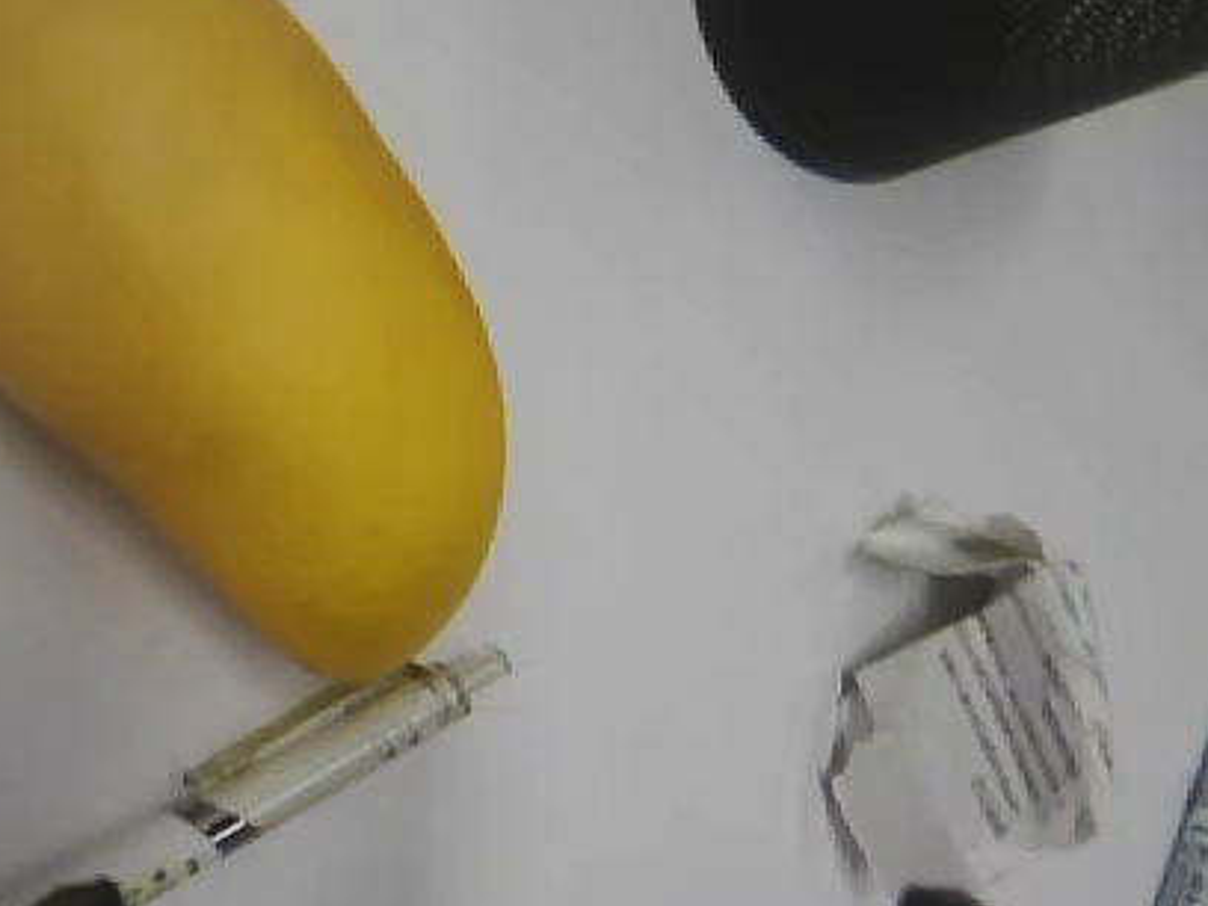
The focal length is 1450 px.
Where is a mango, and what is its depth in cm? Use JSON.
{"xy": [193, 300], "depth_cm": 18.4}
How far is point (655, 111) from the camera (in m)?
0.280
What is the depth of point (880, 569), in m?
0.306
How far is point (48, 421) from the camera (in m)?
0.204
